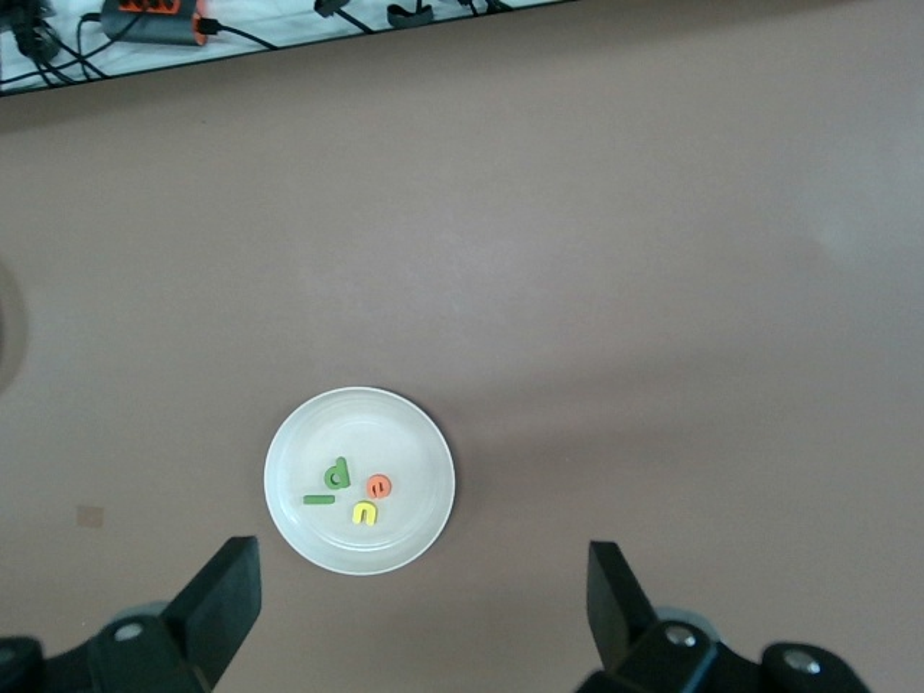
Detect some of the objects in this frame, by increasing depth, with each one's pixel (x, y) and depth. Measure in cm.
orange letter: [378, 487], 59.3 cm
yellow letter: [365, 511], 59.7 cm
white plate: [358, 480], 59.8 cm
green letter: [337, 477], 59.8 cm

